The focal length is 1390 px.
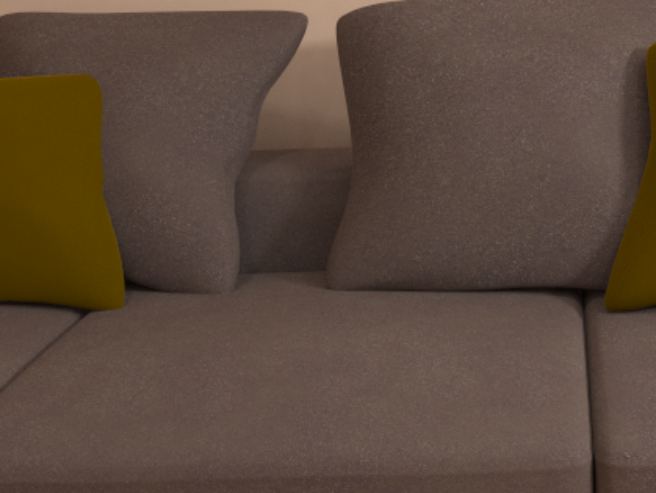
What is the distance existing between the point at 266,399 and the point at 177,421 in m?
0.14

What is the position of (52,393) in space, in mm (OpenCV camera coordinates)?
(-445, 239, 2354)

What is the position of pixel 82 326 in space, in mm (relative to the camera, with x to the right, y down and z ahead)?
(-464, 151, 2740)

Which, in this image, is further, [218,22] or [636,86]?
[218,22]

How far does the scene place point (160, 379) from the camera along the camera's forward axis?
2.34 m

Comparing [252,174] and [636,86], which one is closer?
[636,86]

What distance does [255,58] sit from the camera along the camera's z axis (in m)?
2.99

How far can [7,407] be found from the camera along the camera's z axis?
233 cm

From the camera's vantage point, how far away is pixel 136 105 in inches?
115

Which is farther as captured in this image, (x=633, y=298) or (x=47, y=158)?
(x=47, y=158)

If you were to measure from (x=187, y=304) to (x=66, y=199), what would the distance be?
32 centimetres

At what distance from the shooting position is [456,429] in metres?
2.08

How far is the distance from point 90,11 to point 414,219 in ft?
3.80

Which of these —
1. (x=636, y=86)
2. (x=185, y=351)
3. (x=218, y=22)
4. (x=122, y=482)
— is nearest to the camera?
(x=122, y=482)

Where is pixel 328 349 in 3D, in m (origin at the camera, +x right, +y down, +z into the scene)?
(0.00, 0.17, 2.38)

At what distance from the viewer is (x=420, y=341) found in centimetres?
240

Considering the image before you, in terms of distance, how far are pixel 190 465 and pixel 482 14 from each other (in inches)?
45.9

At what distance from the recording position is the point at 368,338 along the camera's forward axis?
242 cm

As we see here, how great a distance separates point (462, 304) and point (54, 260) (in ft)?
2.66

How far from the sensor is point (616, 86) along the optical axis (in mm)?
2666

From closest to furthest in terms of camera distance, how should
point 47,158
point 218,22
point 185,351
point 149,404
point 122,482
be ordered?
point 122,482
point 149,404
point 185,351
point 47,158
point 218,22

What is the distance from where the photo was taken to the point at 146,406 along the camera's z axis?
2.25 m

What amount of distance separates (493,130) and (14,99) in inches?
38.9
